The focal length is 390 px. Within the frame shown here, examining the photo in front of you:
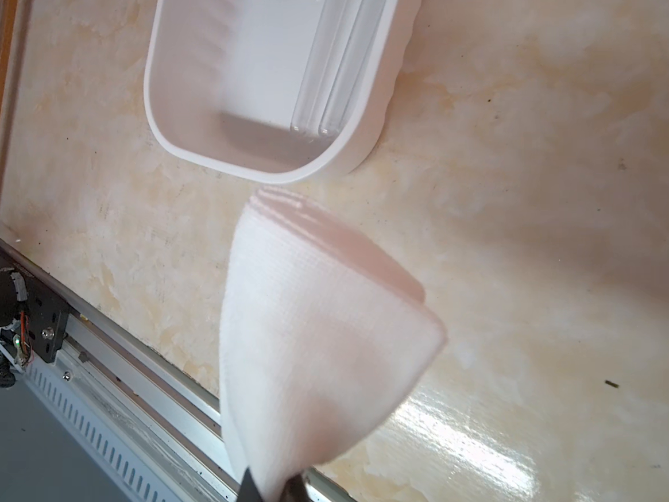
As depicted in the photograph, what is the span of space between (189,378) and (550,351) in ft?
0.849

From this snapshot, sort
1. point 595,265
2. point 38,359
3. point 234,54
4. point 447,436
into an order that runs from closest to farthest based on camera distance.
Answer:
point 595,265
point 447,436
point 234,54
point 38,359

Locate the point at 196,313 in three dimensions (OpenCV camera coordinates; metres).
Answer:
(-0.118, 0.049, 0.309)

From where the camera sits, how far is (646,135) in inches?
8.29

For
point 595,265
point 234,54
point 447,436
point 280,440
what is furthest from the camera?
point 234,54

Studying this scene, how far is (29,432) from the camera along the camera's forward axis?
40.2 centimetres

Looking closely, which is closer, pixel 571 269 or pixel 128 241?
pixel 571 269

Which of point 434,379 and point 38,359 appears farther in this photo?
point 38,359

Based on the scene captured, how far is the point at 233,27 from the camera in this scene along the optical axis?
30.0 cm

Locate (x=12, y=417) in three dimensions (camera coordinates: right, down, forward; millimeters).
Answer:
(-408, 197, 416)

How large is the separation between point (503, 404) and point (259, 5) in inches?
11.69

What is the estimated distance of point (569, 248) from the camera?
0.219 meters

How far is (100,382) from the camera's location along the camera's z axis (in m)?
0.357

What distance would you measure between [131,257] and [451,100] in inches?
11.44

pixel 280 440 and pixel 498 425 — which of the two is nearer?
pixel 280 440

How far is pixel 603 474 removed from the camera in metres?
0.211

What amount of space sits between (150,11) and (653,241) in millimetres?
394

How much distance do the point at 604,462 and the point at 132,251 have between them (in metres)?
0.360

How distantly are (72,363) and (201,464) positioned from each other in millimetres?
192

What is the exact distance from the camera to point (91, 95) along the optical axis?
0.368 meters

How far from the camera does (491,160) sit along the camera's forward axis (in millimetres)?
233

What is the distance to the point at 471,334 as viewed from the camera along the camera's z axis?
23.4 centimetres

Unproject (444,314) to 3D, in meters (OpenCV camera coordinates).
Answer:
(0.061, 0.035, 0.239)
